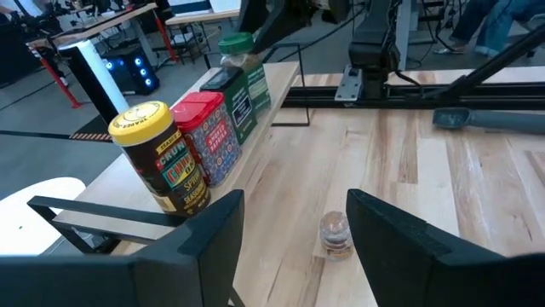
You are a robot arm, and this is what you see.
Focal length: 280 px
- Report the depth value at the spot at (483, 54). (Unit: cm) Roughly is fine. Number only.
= 229
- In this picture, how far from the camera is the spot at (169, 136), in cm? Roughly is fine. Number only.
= 23
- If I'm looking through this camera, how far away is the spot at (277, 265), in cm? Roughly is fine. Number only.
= 37
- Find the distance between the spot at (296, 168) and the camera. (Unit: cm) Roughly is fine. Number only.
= 52
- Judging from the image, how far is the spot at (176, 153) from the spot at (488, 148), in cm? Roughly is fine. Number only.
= 50
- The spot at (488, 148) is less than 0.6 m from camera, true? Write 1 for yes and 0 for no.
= 1
